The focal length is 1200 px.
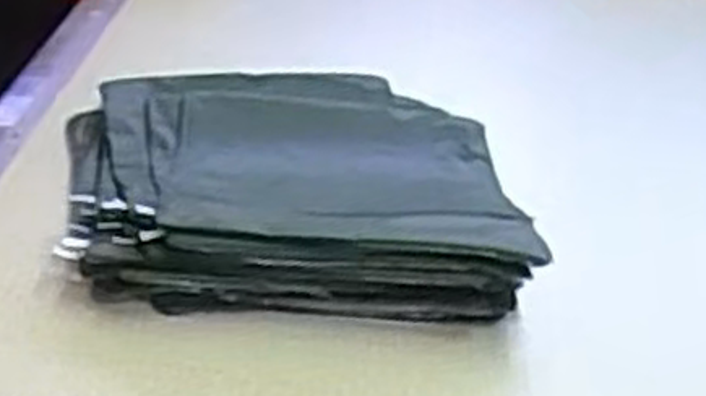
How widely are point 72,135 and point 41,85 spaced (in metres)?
0.103

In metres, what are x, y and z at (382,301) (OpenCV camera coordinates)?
(0.020, 0.070, 0.811)

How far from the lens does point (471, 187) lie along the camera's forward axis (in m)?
0.958

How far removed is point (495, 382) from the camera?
77.6 cm

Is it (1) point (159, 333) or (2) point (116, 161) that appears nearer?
(1) point (159, 333)

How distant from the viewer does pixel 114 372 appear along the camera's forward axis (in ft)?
2.399

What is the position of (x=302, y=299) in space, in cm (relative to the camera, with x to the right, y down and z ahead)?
(-3.4, 6.8, 80.1)

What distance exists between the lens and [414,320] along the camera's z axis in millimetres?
817

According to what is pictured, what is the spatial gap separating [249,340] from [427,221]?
0.171m

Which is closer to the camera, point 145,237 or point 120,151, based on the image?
point 145,237

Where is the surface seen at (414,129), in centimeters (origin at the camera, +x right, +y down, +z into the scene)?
(5.4, -6.1, 105.7)

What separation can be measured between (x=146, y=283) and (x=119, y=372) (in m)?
0.074

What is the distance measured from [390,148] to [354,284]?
23.5cm

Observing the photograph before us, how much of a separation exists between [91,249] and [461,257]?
24.9cm

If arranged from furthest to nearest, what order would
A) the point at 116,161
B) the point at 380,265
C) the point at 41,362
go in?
the point at 116,161
the point at 380,265
the point at 41,362

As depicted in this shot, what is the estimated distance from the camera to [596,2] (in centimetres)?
154.3

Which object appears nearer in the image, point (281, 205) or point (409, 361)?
point (409, 361)

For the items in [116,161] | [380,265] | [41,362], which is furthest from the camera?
[116,161]

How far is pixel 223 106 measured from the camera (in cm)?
105.2

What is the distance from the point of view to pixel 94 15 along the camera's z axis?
4.122ft

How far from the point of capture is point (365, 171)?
966mm

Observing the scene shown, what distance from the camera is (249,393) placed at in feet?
2.360

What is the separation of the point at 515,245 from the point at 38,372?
0.332m
